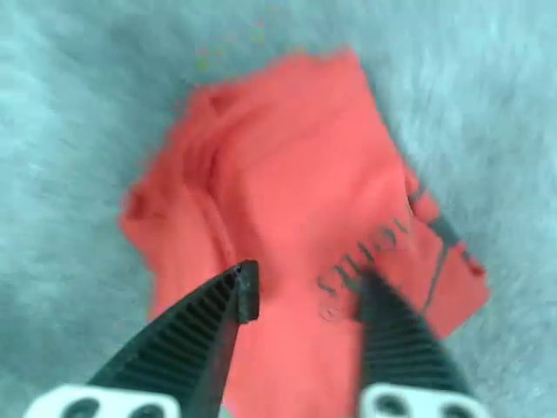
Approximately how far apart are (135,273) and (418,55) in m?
0.184

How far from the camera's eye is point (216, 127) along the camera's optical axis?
0.626 feet

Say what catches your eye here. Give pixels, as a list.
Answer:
- red shirt [287, 200]

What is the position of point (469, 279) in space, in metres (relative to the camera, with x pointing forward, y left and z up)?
(0.220, -0.102, -0.039)

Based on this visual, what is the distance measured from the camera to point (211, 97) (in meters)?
0.190

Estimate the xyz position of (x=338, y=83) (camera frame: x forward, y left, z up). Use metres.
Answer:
(0.193, -0.025, 0.062)

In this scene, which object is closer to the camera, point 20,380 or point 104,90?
point 104,90

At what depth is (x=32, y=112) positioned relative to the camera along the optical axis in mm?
187

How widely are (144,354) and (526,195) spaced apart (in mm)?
214

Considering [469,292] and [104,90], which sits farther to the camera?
[469,292]

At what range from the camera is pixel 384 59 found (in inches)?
7.81

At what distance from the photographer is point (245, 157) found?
191 mm

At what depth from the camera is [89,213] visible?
19.8 cm

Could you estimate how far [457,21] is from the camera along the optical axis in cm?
19.9

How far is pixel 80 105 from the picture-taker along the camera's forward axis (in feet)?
0.618

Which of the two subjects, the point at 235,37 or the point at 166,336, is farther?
the point at 235,37

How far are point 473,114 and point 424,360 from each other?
162mm
